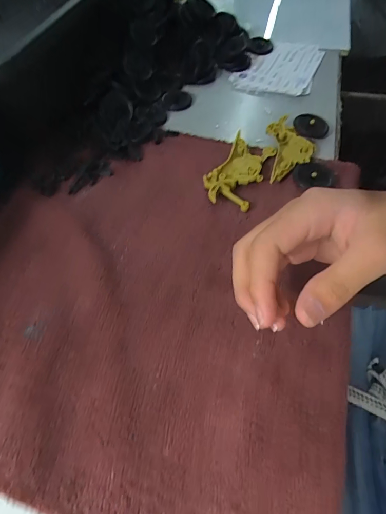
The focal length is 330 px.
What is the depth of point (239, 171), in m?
0.325
